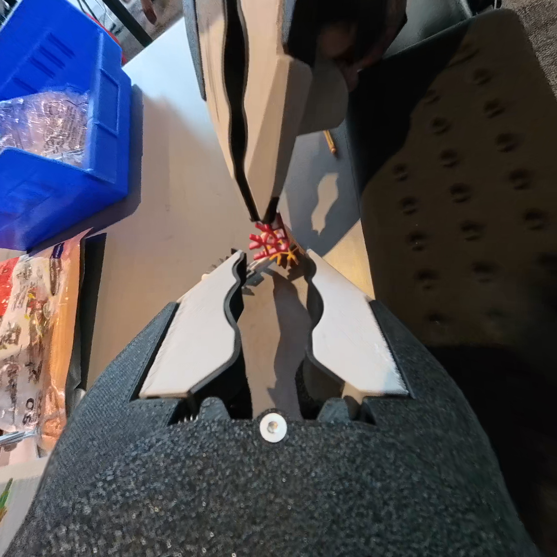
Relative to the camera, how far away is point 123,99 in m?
0.296

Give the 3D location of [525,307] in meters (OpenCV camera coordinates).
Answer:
(0.110, 0.013, 0.104)

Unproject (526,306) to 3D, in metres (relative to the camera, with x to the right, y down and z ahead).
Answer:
(0.111, 0.012, 0.104)

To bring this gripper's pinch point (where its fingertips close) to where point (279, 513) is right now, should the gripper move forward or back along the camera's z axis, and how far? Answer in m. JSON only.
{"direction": "back", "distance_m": 0.112}

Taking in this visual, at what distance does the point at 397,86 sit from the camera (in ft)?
0.481

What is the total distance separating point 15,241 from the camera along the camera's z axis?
0.348 meters

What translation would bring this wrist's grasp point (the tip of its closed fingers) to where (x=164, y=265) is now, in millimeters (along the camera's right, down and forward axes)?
(-117, 2, 88)

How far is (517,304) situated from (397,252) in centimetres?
5.5

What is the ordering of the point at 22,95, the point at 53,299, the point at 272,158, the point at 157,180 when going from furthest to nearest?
1. the point at 22,95
2. the point at 53,299
3. the point at 157,180
4. the point at 272,158

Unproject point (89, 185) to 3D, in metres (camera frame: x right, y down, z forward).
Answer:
(-0.204, -0.100, 0.252)

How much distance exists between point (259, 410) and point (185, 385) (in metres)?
0.127

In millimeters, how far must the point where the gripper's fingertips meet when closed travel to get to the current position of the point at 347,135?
101

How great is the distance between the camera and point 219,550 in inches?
1.44

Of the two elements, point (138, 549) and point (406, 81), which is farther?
point (406, 81)

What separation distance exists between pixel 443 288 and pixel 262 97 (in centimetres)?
12.0

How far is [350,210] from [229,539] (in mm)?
168

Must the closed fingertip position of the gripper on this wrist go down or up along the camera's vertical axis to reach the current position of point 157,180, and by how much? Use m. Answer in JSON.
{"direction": "up", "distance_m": 0.097}

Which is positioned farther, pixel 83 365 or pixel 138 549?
pixel 83 365

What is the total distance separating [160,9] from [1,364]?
2722mm

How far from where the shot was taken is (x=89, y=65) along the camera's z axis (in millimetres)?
306

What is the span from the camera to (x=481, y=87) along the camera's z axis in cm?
12.7

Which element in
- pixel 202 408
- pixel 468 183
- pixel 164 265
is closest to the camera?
pixel 202 408

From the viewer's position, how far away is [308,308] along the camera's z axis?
0.114 m

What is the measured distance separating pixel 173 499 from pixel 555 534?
0.476ft

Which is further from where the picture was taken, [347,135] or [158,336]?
[347,135]

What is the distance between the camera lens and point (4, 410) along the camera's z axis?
1.042 ft

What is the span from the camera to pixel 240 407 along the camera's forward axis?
0.174 m
